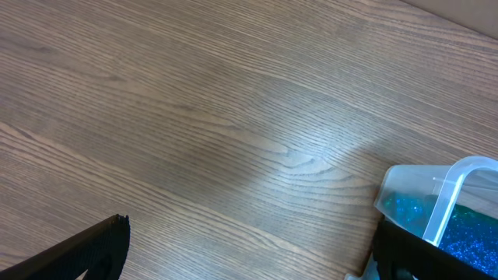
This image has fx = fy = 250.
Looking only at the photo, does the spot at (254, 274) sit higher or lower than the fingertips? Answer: lower
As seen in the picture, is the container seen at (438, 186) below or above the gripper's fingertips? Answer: above
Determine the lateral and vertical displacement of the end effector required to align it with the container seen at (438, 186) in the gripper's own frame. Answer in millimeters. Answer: right: 177; down: 69
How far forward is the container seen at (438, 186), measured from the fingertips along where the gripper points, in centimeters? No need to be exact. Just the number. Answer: 12
